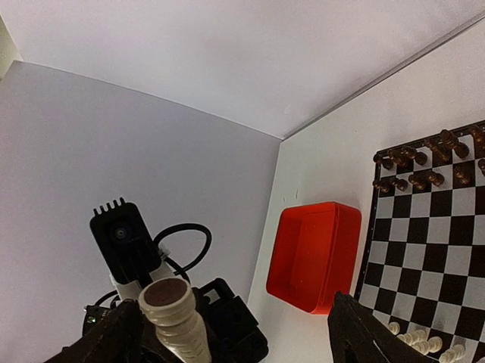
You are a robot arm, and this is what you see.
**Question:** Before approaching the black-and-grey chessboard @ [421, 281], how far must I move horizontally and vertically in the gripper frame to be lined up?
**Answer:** The in-plane displacement from the gripper axis to the black-and-grey chessboard @ [421, 281] amounts to 21.8 cm right and 12.2 cm down.

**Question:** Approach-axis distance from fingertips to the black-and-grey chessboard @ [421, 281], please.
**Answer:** To be level with the black-and-grey chessboard @ [421, 281], the gripper must still advance 9.7 cm.

